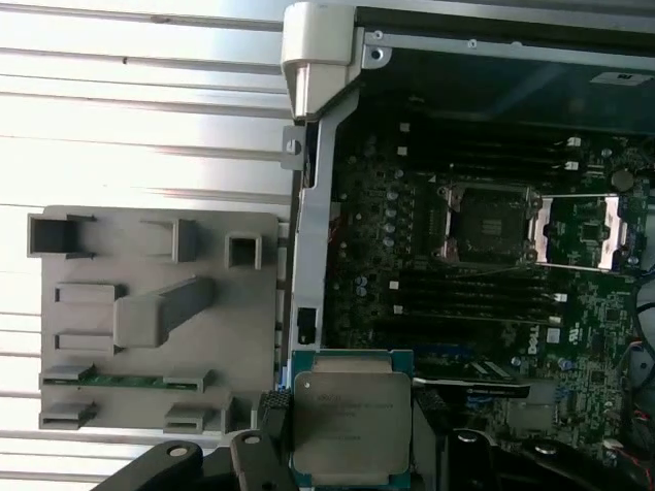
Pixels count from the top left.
Which of these is closer to the viewer: the green strip at (122, 380) or the cpu at (352, 421)?
=> the cpu
If I'm looking through this camera, how far away is the socket at (489, 220)? Roughly is fine.
=> 0.37 m
Is the spot at (432, 111) at less than 0.17 m from the camera? Write 1 for yes and 0 for no.
=> 0
The spot at (552, 43) and the spot at (200, 239): which one is nearer to the camera?
=> the spot at (552, 43)
